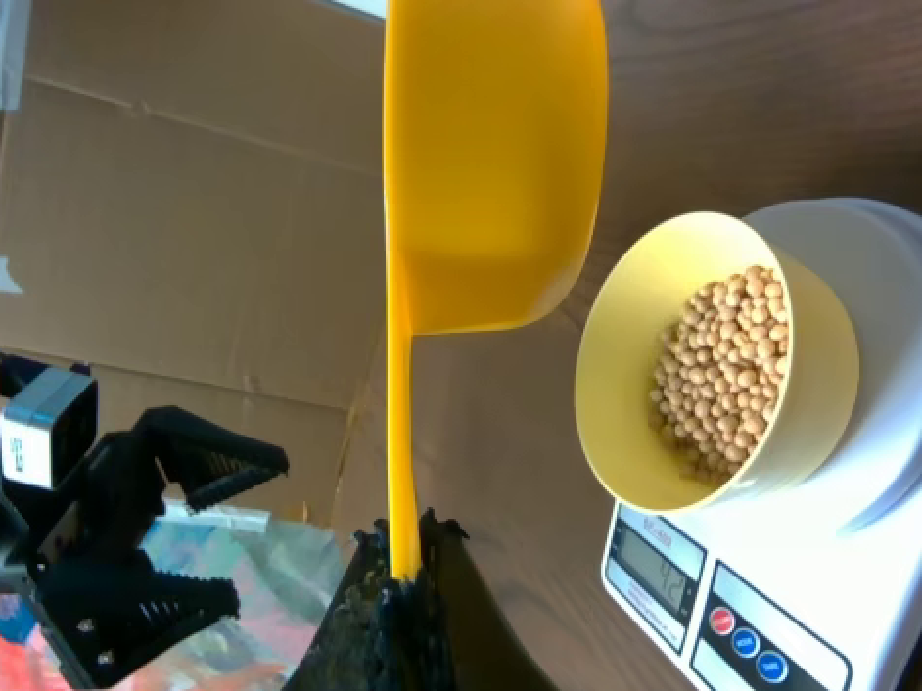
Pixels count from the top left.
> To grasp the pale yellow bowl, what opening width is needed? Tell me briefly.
Approximately 0.115 m.
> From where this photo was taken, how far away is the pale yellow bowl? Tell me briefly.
0.257 m.
